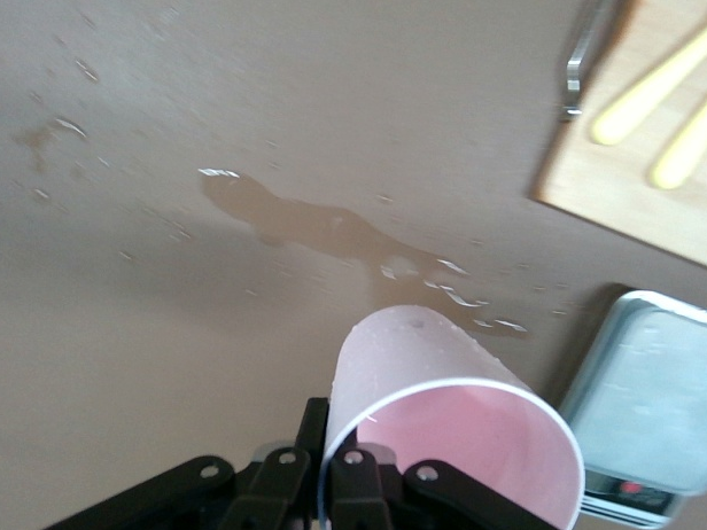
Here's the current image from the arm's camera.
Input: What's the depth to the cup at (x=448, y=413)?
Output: approx. 7.7 in
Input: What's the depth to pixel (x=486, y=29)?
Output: approx. 12.1 in
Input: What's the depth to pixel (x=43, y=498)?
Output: approx. 15.1 in
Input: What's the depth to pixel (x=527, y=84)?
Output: approx. 12.5 in
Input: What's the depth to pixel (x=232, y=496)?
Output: approx. 4.3 in
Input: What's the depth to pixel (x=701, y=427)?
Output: approx. 13.7 in
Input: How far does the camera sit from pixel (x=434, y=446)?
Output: approx. 7.4 in
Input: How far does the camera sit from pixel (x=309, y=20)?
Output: approx. 11.8 in
